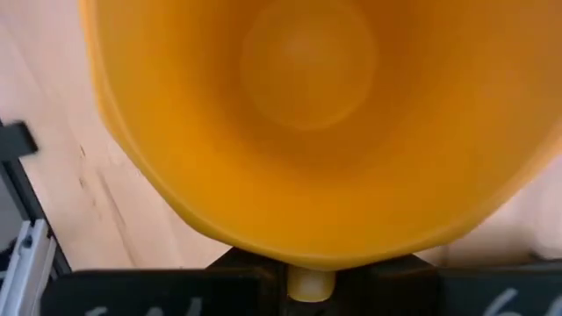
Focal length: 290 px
[INFO] distance from camera to pixel column 379, row 86 (cm): 13
[INFO] more distant: pixel column 22, row 124 or pixel column 346, row 235: pixel column 22, row 124
[INFO] pixel column 346, row 235 → pixel column 64, row 265 length (cm): 27
[INFO] pixel column 256, row 169 vs pixel column 370, row 252 farther: pixel column 256, row 169
[INFO] estimated depth of pixel column 64, row 265 (cm): 24
[INFO] spatial distance pixel column 256, row 169 to pixel column 540, row 61 (cm): 8
